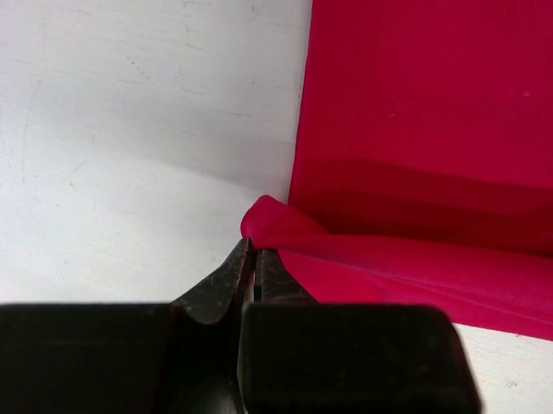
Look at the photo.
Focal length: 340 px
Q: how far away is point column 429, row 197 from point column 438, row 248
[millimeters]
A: 26
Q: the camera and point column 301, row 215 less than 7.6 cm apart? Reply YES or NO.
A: NO
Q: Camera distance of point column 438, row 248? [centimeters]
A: 16.0
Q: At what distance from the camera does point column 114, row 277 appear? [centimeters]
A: 25.1
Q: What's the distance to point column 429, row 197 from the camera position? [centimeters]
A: 15.3
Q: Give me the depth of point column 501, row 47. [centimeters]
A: 11.6
